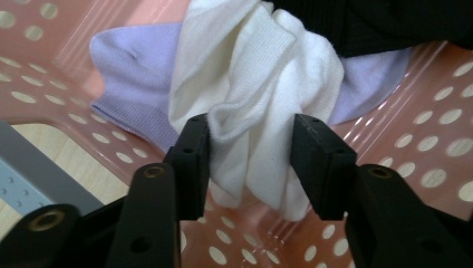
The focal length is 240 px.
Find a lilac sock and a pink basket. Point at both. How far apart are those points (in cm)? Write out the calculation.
Lilac sock: at (132, 50), depth ~ 14.5 cm
Pink basket: at (411, 136), depth ~ 12.0 cm
Offset across the image ~ 15.9 cm
Depth offset = 14.5 - 12.0 = 2.5 cm
Distance = sqrt(offset across the image**2 + depth offset**2) = sqrt(15.9**2 + 2.5**2) = 16.1 cm
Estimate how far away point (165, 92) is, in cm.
14.8
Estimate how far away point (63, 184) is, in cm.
7.9
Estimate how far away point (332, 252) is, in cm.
11.5
